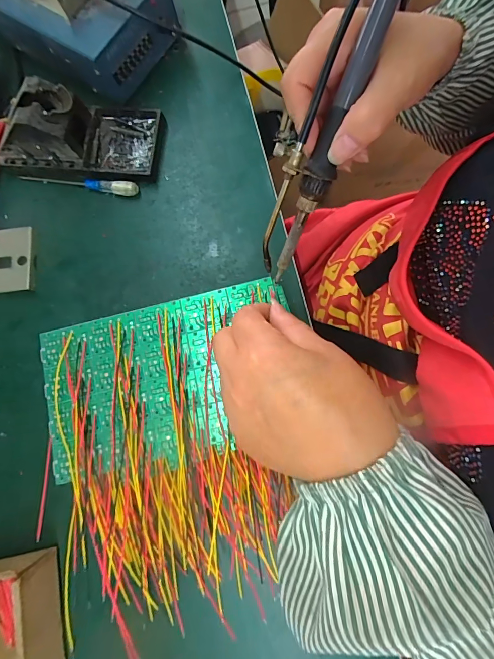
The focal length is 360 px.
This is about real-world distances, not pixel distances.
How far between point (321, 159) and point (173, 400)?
186mm

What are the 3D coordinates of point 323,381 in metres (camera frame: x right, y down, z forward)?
(0.037, 0.023, 0.179)

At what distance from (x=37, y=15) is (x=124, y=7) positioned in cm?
8.7

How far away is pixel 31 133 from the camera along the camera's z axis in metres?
0.300

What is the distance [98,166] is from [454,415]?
36.9 cm

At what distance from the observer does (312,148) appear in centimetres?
19.7

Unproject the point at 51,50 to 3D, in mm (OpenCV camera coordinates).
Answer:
(-195, -277, 320)

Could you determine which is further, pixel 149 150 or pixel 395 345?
pixel 149 150

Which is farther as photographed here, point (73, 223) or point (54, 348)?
point (73, 223)

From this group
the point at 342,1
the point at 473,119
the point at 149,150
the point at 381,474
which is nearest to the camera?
the point at 381,474

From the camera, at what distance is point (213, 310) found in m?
0.264

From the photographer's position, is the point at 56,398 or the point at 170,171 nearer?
the point at 56,398

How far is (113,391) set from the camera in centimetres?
26.6

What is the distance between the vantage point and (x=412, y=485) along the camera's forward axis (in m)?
0.170

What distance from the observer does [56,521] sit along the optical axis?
334mm

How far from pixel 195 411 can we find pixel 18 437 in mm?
186

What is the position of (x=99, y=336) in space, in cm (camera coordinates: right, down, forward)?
(-10.6, 0.2, 26.8)

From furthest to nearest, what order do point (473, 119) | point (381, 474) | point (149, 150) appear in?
point (149, 150) → point (473, 119) → point (381, 474)

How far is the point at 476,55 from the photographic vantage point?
0.194 m

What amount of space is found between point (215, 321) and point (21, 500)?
23.2 cm

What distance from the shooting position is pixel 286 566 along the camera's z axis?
0.697ft

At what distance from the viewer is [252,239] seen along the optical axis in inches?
13.23

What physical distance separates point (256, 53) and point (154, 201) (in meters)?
0.857
